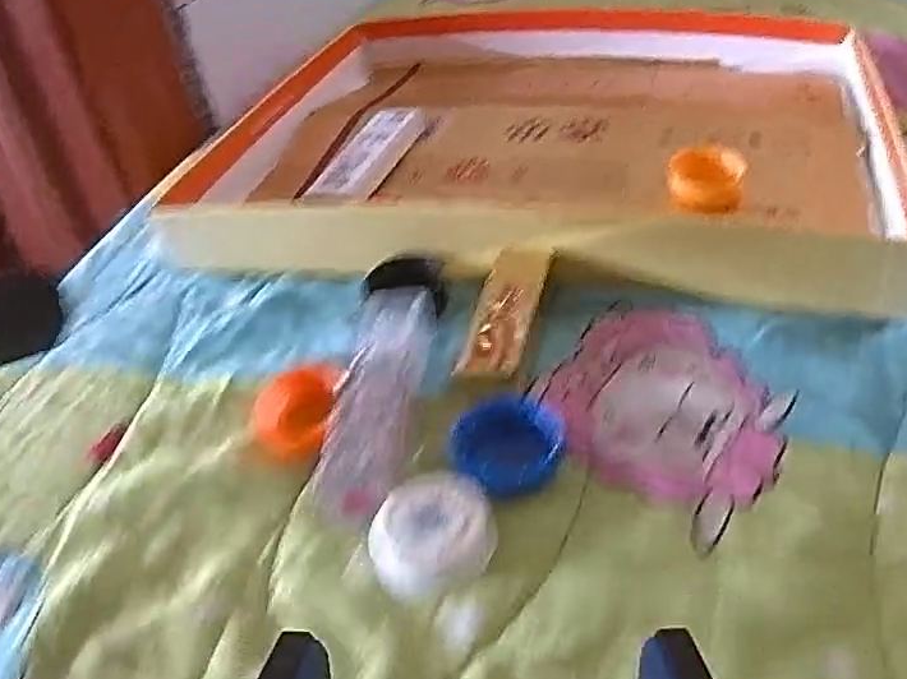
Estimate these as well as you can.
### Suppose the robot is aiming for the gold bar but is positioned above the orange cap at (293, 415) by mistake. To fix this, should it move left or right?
right

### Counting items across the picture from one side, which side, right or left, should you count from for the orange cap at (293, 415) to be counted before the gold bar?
left

